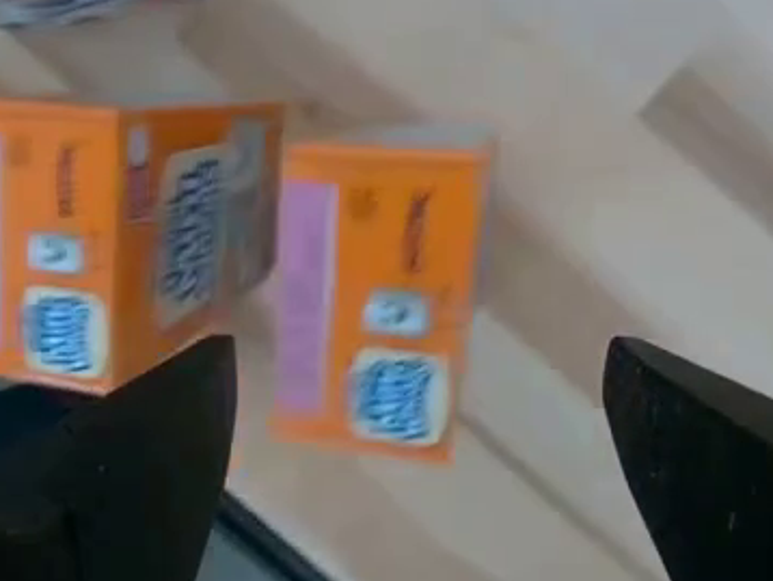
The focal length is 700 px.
> How far is the orange box at pixel (119, 197) in front of your fingers, counting only the gripper's forward direction? Use millimetres. Answer in JSON.
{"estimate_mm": 61}
> Shift needed to aim at the orange box at pixel (119, 197), excluding any forward motion? Use millimetres. Answer in JSON. Count right and up as positive.
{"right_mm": -67, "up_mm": 9}
